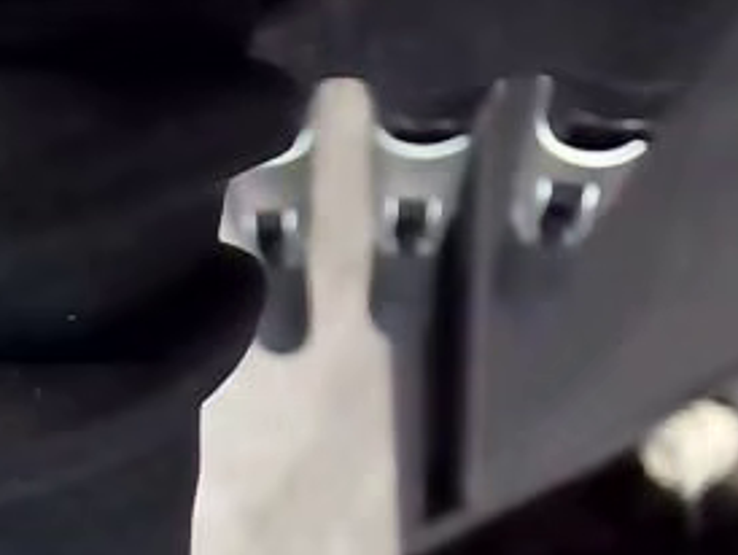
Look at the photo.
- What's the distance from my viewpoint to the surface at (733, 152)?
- Around 0.396 meters.
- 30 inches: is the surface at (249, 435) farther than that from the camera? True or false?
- false
